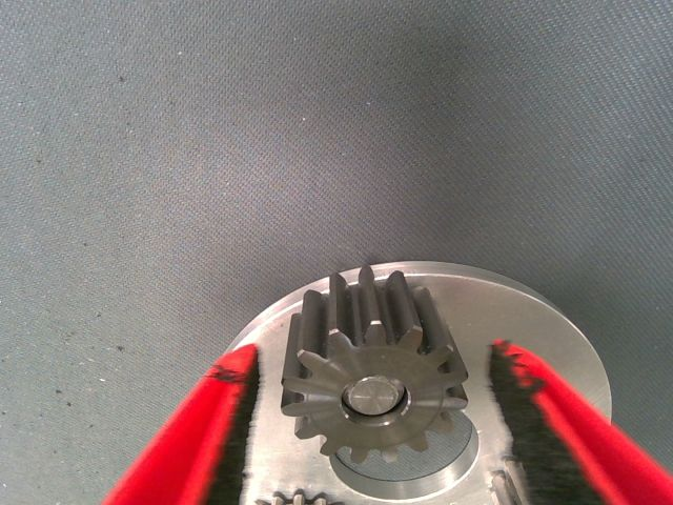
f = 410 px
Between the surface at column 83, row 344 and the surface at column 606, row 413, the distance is 16.7 centimetres.
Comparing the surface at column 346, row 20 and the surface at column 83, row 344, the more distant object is the surface at column 83, row 344.
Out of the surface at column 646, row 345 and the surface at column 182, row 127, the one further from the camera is the surface at column 646, row 345.
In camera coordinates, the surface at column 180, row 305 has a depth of 11.6 centimetres.
